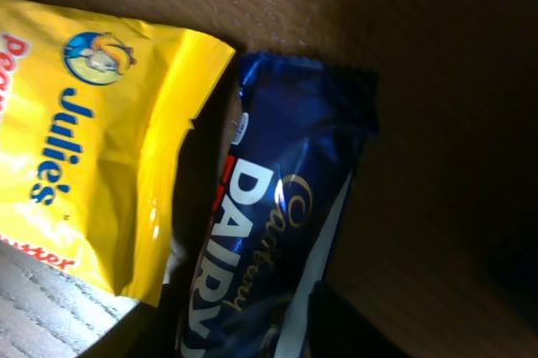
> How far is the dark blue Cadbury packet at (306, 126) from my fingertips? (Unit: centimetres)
My estimate: 5.3cm.
